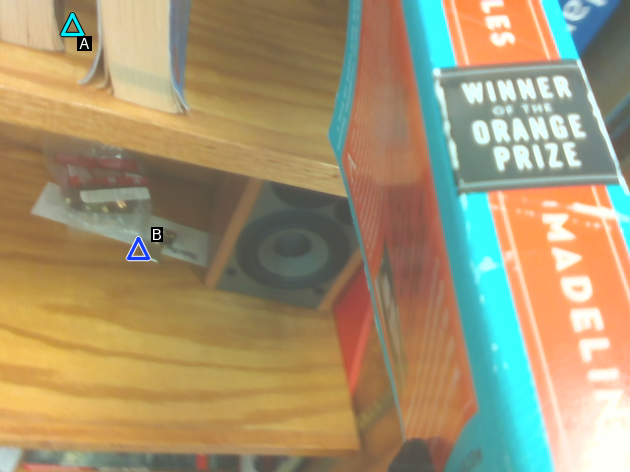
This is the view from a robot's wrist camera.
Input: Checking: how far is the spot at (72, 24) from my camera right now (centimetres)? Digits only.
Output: 28.1
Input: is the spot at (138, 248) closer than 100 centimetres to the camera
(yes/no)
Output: Yes.
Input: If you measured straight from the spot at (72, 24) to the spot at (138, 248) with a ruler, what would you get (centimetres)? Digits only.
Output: 32.3
